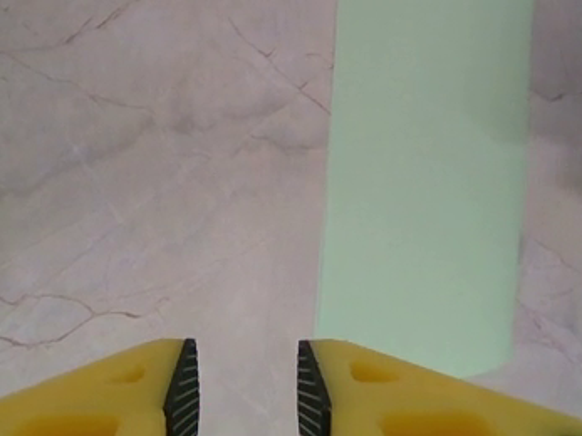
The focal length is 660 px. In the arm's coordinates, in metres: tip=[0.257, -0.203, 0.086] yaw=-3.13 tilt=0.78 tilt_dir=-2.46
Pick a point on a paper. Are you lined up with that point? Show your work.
Paper: at (428, 88)
Where the gripper would land if it went straight down: (56, 279)
Offset right in the image ≈ 0.127 m
Offset up in the image ≈ 0.046 m
Image right, in the arm's axes = (cos(yaw), sin(yaw)) = (cos(-3.13), sin(-3.13)) = (-1.000, -0.012)
Image up, in the arm's axes = (-sin(yaw), cos(yaw)) = (0.012, -1.000)
Move = offset right · image right + offset up · image up = 0.127 · (-1.000, -0.012) + 0.046 · (0.012, -1.000) = (-0.126, -0.048) m
Goal = tip + move = (0.257, -0.203) + (-0.126, -0.048) = (0.131, -0.251) m
Distance to move = √((-0.126)² + (-0.048)²) = 0.135 m
Lined up (within 0.02 m)? 0.135 ≥ 0.02, so no
